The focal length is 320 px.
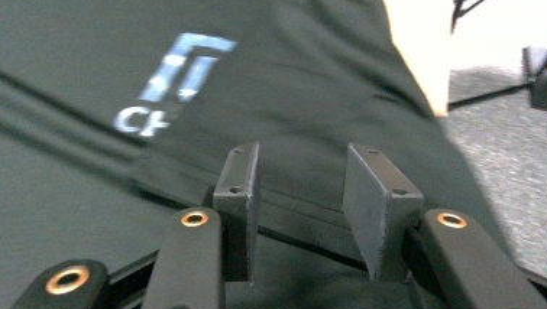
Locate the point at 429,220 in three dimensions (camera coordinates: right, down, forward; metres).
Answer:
(0.034, 0.014, 0.068)

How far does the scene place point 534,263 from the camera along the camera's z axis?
0.75 m

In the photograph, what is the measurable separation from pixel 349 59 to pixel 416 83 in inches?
1.56

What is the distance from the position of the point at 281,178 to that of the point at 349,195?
4.7 cm

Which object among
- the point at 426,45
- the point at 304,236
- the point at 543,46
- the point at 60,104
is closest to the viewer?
the point at 304,236

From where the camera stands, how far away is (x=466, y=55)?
1122 millimetres

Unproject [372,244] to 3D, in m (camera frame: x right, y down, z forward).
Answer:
(0.025, 0.023, 0.081)

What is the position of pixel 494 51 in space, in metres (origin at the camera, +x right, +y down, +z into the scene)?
(0.795, -0.373, 1.131)

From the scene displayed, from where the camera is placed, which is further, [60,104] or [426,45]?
[426,45]

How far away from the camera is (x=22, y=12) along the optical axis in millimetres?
209

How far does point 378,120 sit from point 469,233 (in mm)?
99

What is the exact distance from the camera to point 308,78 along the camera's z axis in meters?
0.18

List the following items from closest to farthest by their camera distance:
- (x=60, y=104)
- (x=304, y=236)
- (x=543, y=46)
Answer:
1. (x=304, y=236)
2. (x=60, y=104)
3. (x=543, y=46)

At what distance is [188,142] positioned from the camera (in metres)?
0.15

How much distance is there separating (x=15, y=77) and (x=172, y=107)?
96 mm

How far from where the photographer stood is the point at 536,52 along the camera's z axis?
3.595 feet

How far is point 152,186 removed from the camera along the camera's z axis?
0.14 meters

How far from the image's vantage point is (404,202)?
0.238ft

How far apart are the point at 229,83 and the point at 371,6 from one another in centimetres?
10.5

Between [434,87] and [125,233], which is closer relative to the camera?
[125,233]

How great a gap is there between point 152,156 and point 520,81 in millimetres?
1293

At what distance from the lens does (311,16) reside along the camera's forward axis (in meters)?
0.20
